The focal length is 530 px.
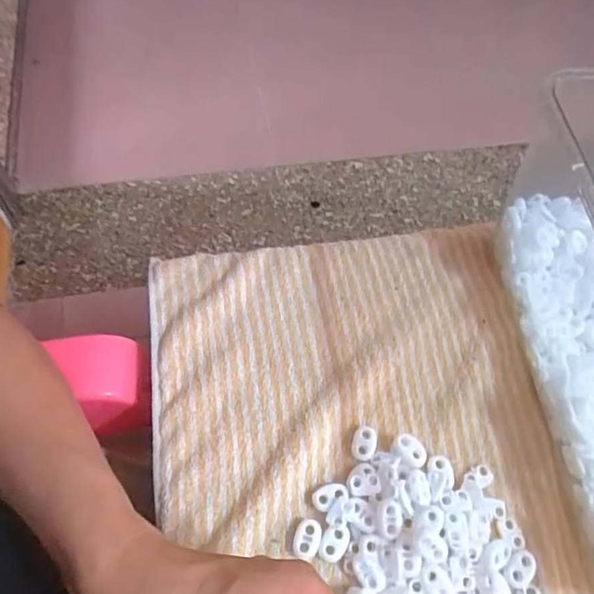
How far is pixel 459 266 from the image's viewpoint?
0.421 m

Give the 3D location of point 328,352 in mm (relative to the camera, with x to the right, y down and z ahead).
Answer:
(22, 39, 368)

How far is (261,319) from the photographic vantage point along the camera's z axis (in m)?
0.381

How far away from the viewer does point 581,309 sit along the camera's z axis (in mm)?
390

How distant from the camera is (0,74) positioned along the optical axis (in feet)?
3.511

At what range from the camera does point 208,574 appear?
0.225 meters

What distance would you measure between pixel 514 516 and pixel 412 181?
2.887ft

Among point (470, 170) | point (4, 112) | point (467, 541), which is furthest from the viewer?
point (470, 170)

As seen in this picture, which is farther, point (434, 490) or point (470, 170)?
point (470, 170)

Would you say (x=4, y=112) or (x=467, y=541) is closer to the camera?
(x=467, y=541)

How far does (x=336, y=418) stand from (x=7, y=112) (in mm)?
1008

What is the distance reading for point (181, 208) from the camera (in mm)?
1028

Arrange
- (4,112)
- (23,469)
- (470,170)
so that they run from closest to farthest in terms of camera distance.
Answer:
(23,469) → (4,112) → (470,170)

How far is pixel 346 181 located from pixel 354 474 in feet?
2.764

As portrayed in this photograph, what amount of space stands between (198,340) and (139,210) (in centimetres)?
72.9

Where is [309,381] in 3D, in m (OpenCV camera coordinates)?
(0.009, 0.057, 0.359)

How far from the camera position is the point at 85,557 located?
22.5cm

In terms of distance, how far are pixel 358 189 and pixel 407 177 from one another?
11.3 centimetres

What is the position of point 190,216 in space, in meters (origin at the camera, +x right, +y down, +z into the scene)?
(-0.208, -0.156, 1.028)

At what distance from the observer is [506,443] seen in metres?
0.349

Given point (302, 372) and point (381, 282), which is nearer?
point (302, 372)

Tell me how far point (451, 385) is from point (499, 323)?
0.063 metres

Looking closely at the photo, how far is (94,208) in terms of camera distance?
1.012 meters
